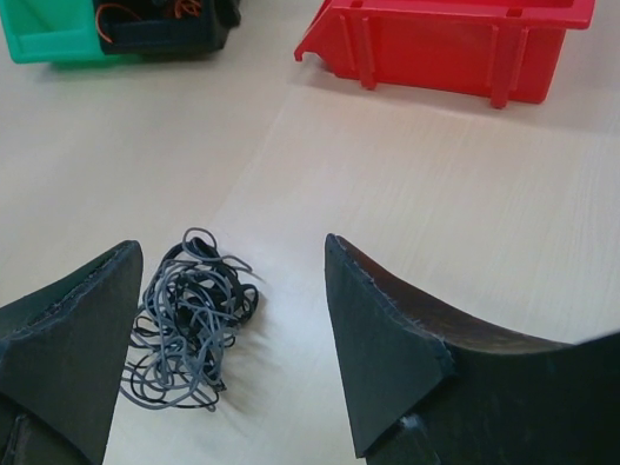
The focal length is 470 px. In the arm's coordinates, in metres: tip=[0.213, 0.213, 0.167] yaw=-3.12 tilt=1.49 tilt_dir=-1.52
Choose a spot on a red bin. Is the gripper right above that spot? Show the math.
Red bin: at (438, 20)
Spot straight below the gripper: (327, 364)
Offset right in the image: about 0.099 m
Offset up in the image: about 0.163 m
Image right, in the arm's axes = (cos(yaw), sin(yaw)) = (cos(-3.12), sin(-3.12)) = (-1.000, -0.022)
Image up, in the arm's axes = (-sin(yaw), cos(yaw)) = (0.022, -1.000)
Move = offset right * image right + offset up * image up = 0.099 * (-1.000, -0.022) + 0.163 * (0.022, -1.000) = (-0.095, -0.165) m
Goal = tip + move = (0.213, 0.213) + (-0.095, -0.165) = (0.118, 0.048) m
Distance to move = sqrt((-0.095)^2 + (-0.165)^2) = 0.190 m
Lined up (within 0.02 m)? 0.190 >= 0.02, so no
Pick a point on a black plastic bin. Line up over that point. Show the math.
Black plastic bin: at (137, 24)
Spot straight below the gripper: (327, 364)
Offset right in the image: about -0.128 m
Offset up in the image: about 0.289 m
Image right, in the arm's axes = (cos(yaw), sin(yaw)) = (cos(-3.12), sin(-3.12)) = (-1.000, -0.022)
Image up, in the arm's axes = (-sin(yaw), cos(yaw)) = (0.022, -1.000)
Move = offset right * image right + offset up * image up = -0.128 * (-1.000, -0.022) + 0.289 * (0.022, -1.000) = (0.134, -0.286) m
Goal = tip + move = (0.213, 0.213) + (0.134, -0.286) = (0.347, -0.073) m
Distance to move = sqrt(0.134^2 + (-0.286)^2) = 0.316 m
Lined up before the move (within 0.02 m)? 0.316 >= 0.02, so no
